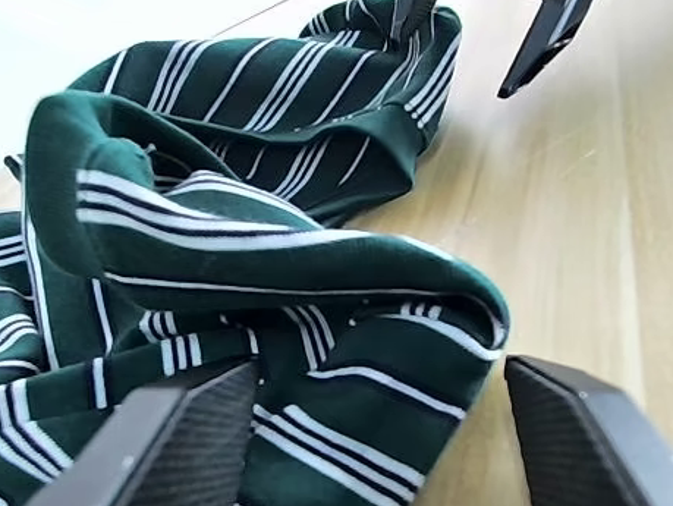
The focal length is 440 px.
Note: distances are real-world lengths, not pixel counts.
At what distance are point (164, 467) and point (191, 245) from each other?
5.5cm

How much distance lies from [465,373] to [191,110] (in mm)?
196

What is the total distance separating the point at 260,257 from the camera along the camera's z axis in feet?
0.352

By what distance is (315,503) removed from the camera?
3.46 inches

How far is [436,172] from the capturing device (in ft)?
0.654

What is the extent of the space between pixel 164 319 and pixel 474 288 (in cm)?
8.7

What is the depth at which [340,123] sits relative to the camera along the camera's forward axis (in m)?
0.209

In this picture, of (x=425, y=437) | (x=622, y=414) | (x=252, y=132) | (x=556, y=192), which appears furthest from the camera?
(x=252, y=132)

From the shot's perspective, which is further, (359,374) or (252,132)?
(252,132)

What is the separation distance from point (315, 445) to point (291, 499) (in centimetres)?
1.2

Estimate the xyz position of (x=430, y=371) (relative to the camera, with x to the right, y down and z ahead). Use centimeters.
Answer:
(2.1, 2.6, 9.3)

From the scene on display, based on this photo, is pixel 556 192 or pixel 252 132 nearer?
pixel 556 192

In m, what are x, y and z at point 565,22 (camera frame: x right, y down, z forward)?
(0.085, -0.084, 0.171)

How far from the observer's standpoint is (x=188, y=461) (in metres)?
0.068

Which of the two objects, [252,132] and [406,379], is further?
[252,132]

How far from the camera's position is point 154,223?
10.5 cm

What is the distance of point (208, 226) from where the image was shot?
4.19 inches

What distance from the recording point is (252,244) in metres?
0.108

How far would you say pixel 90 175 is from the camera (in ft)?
0.348

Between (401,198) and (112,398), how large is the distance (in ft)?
0.440

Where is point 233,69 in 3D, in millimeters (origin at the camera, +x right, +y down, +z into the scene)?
(-48, -86, 234)

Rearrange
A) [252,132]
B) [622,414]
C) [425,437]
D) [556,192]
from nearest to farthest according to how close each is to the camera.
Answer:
[622,414] < [425,437] < [556,192] < [252,132]
